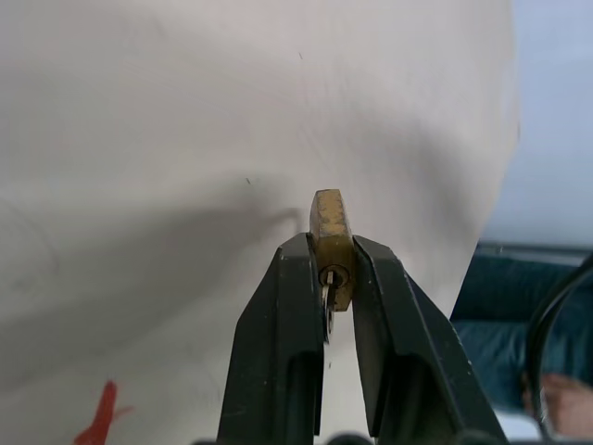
distance camera the spot located at (x=332, y=243)
Answer in millimeters. Roughly is fine. 90 millimetres
Looking at this photo, what's the depth of pixel (x=44, y=161)? Answer in millimeters. Roughly is fine. 69 millimetres
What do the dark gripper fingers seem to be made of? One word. Plastic
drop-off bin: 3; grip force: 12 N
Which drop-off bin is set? Bin 3
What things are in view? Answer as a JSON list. ["black gripper fingers", "small brass-coloured object", "pale surface", "red mark or object", "dark cable", "teal fabric", "part of a hand"]
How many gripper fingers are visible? There are two gripper fingers visible.
